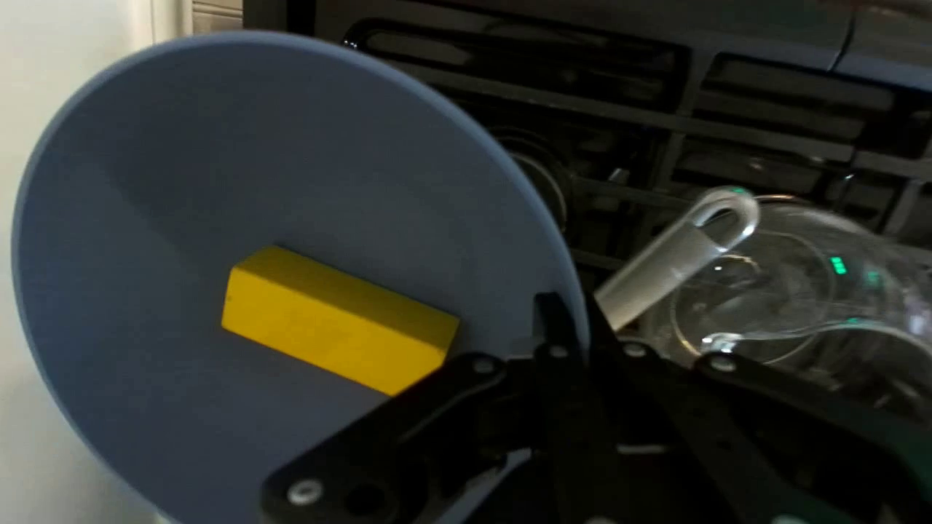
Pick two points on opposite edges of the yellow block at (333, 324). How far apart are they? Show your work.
Physical size: about 3.8 cm
Opposite edges: (317, 366), (353, 277)
Size in the image = sqrt((353 - 317)^2 + (366 - 277)^2) = 96 px
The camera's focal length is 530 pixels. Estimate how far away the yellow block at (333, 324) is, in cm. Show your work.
Depth = focal length * physical size / size in the image = 530 * 3.8 / 96 = 21.0 cm
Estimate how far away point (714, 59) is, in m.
0.329
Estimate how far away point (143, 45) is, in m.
0.403
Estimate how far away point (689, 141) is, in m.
0.356
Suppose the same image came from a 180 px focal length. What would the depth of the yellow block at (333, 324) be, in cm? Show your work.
Depth = focal length * physical size / size in the image = 180 * 3.8 / 96 = 7.1 cm
